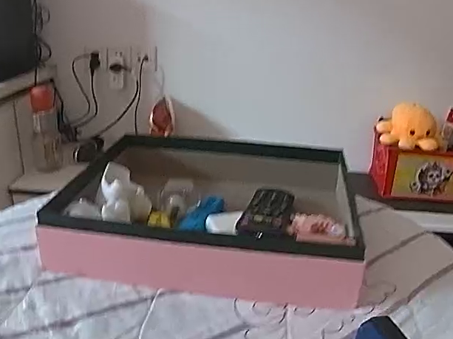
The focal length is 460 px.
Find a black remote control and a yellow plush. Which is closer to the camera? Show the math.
Black remote control: pixel (270, 213), depth ≈ 42.3 cm
Yellow plush: pixel (413, 127), depth ≈ 114.5 cm
Depths: 42.3 < 114.5
Answer: black remote control
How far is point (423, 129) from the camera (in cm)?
113.6
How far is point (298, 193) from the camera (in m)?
0.54
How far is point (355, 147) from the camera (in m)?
1.40
